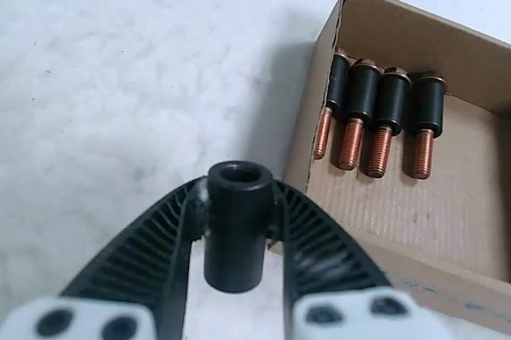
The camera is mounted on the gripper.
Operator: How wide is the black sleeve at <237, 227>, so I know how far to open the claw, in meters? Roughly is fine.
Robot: It's about 0.02 meters across.
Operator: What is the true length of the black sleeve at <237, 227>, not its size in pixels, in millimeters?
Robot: It measures roughly 44 millimeters.
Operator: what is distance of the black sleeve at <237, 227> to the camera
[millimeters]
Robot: Roughly 123 millimeters.
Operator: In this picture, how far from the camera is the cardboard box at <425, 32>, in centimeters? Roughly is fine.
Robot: Estimated at 23 centimeters.
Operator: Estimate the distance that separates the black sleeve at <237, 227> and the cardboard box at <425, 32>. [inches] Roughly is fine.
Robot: Somewhere around 7 inches.
